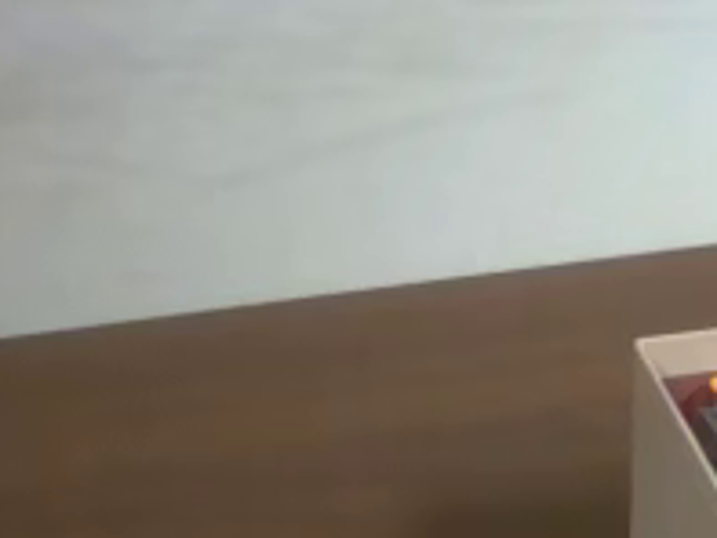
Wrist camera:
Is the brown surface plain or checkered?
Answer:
Plain
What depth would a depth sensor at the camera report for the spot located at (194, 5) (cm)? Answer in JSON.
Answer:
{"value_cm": 56.8}
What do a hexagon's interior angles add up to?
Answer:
The interior angles of a hexagon add up to 720 degrees.
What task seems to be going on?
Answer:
It isn't clear, but it may involve taking things from or putting things into a box.
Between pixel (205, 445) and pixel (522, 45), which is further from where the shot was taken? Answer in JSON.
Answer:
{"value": "pixel (522, 45)"}
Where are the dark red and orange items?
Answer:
In the pale box
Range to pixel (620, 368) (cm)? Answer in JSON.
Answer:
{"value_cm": 52.4}
